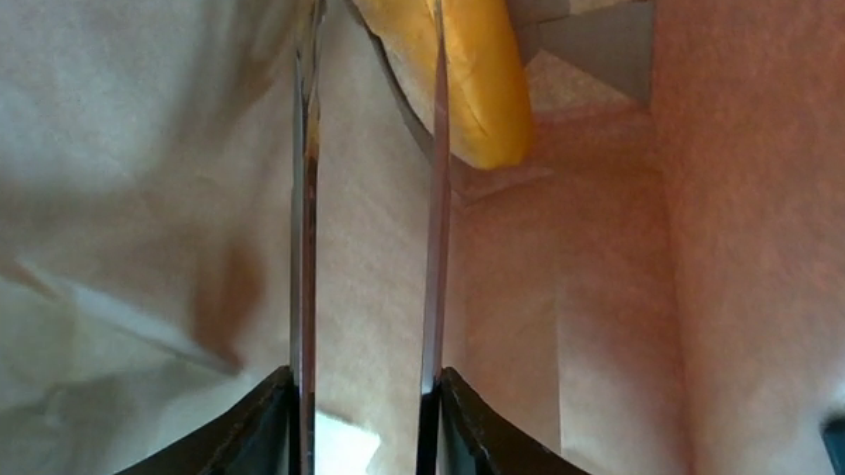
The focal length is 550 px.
Along the gripper's pointing direction, would the brown bag at (578, 336) lie beyond a 2 centimetres advance? Yes or no?
Yes.

In this wrist-cam shot, is the brown bag at (578, 336) on the left or the right side of the fingers?
Right.

